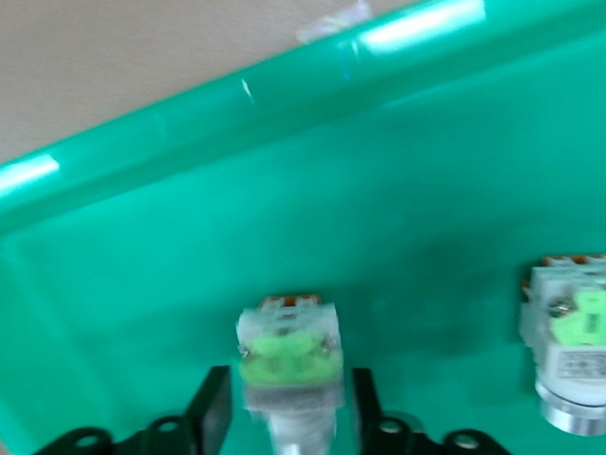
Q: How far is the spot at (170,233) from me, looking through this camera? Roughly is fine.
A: Maybe 18 cm.
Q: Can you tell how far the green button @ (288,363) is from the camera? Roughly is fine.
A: Estimated at 15 cm.
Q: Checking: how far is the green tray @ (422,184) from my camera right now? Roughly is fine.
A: It's 16 cm away.
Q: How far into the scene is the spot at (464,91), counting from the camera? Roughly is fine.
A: It's roughly 14 cm from the lens.
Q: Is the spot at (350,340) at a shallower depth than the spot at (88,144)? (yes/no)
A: No
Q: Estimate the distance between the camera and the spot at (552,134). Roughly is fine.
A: It's about 15 cm away.
